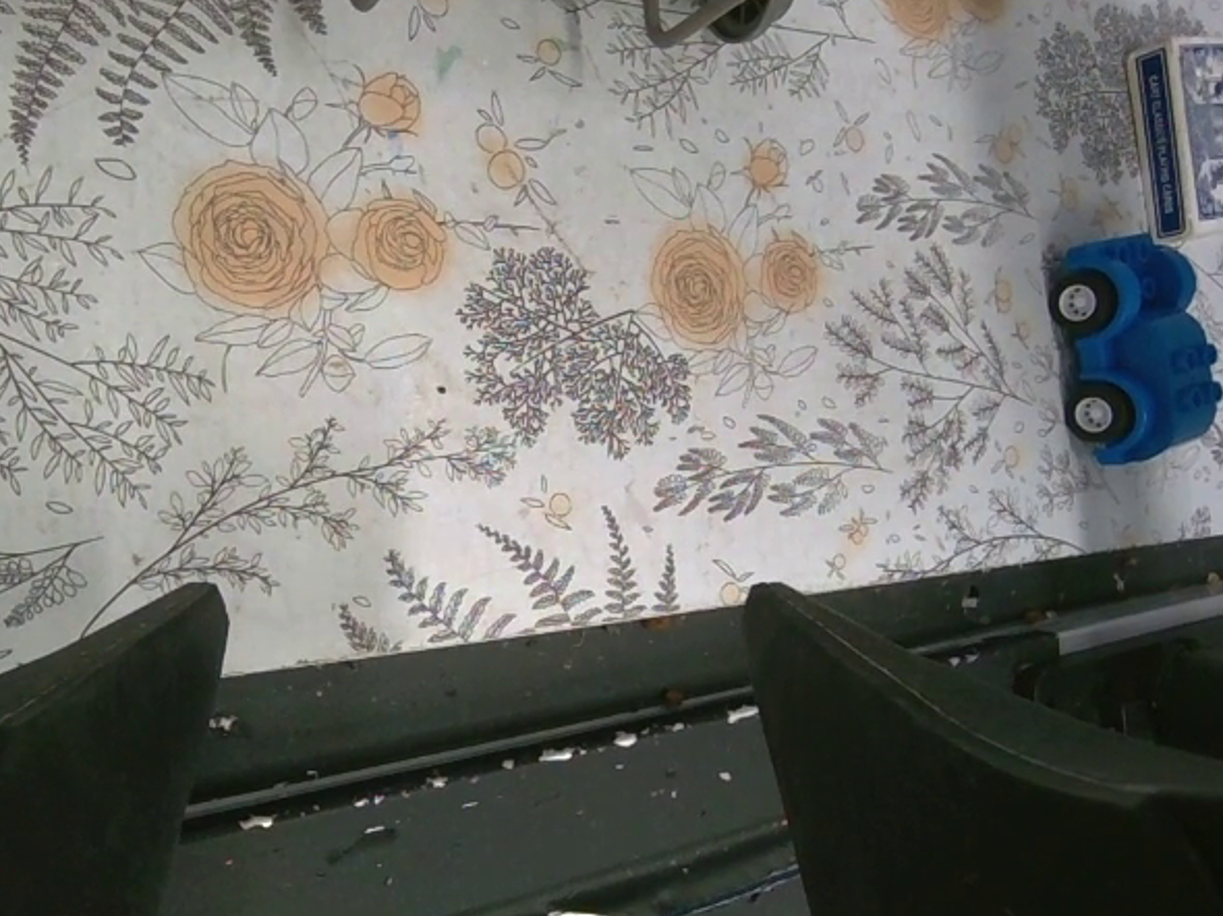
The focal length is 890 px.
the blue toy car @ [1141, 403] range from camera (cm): 36.1
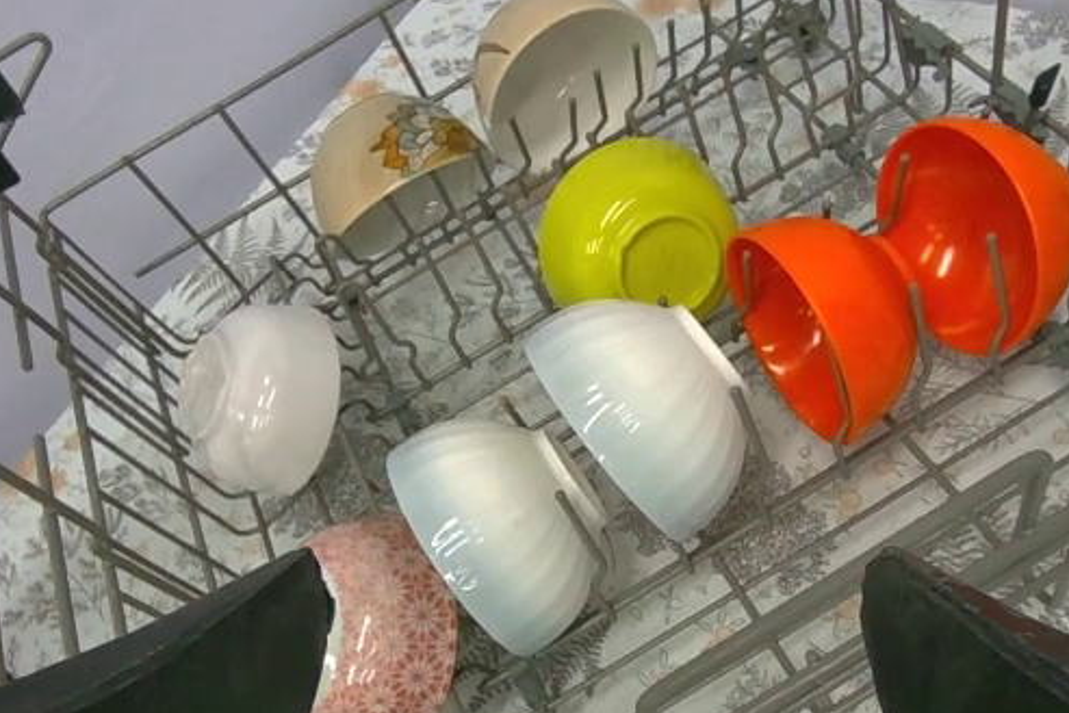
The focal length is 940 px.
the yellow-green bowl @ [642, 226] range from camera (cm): 47.0
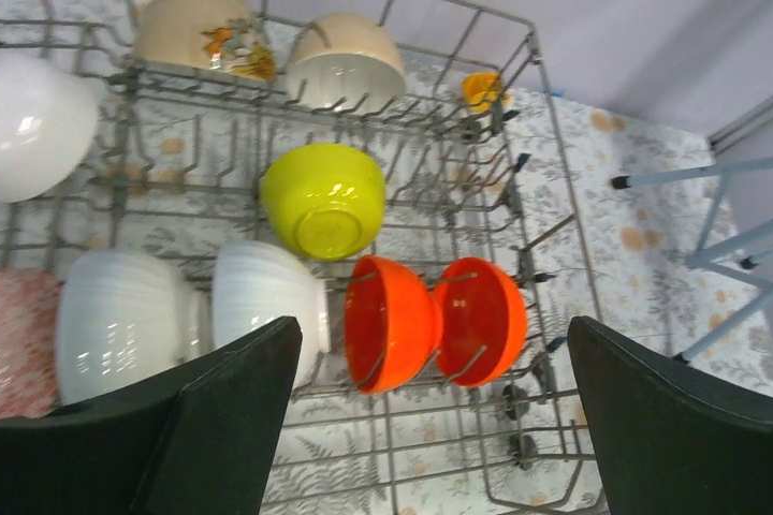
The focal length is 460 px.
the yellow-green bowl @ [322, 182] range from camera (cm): 36.7
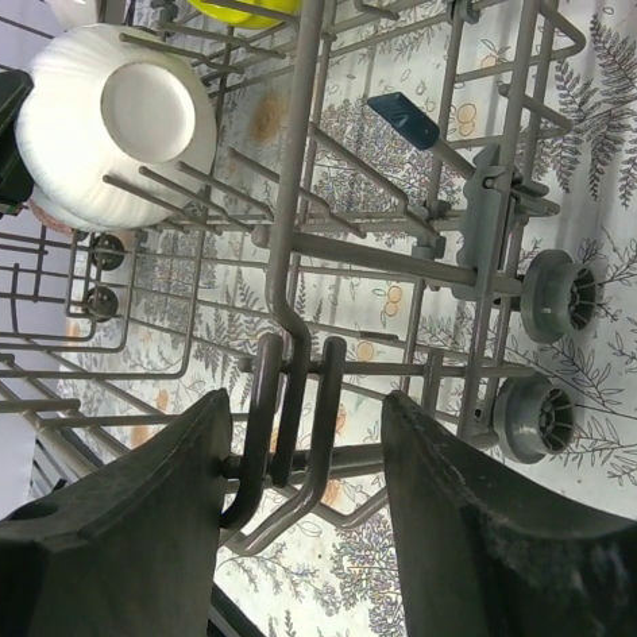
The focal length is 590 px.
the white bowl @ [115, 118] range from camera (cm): 31.2
